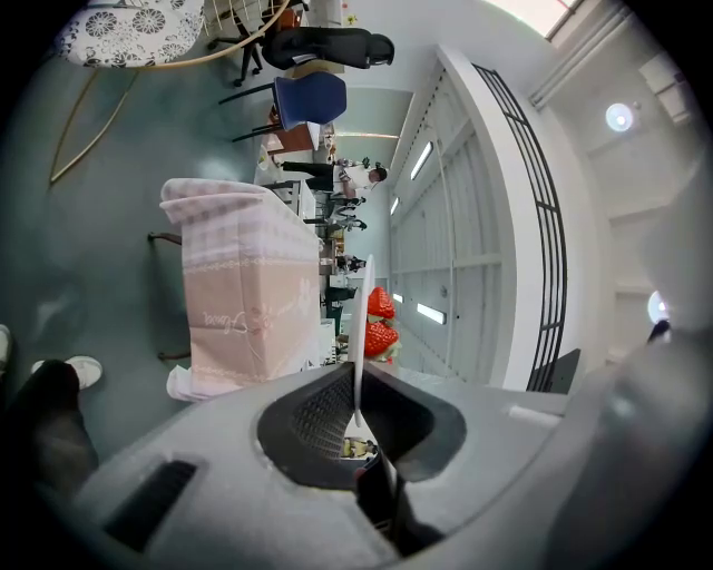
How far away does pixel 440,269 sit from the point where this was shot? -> Around 3.207 meters.
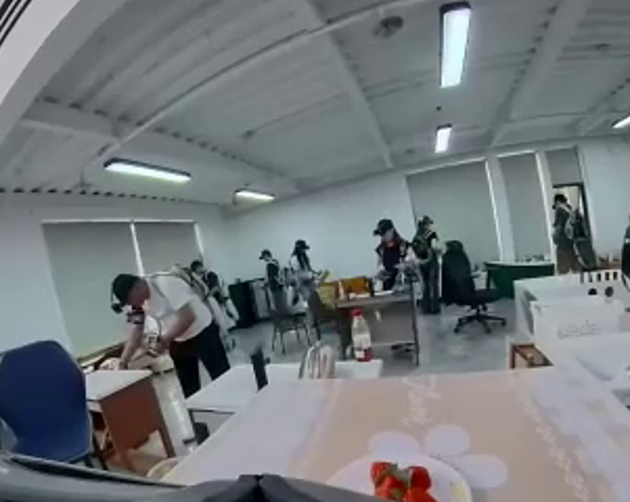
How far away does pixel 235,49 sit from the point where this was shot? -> Around 2.269 meters.
